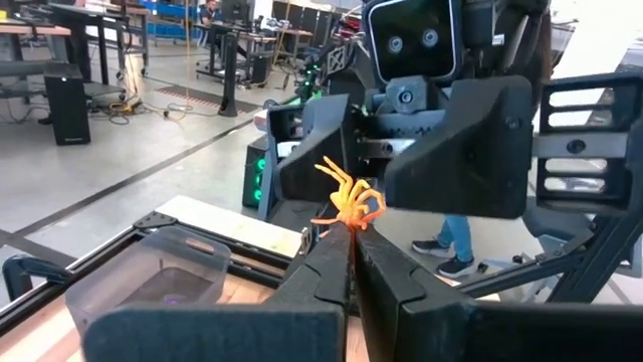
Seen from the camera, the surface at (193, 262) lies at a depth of 59 cm.
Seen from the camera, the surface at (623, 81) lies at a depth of 13 cm.
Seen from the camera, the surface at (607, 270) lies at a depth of 41 cm.
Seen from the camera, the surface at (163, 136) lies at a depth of 329 cm.
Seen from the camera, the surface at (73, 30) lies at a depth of 311 cm.
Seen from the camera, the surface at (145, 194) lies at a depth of 231 cm.
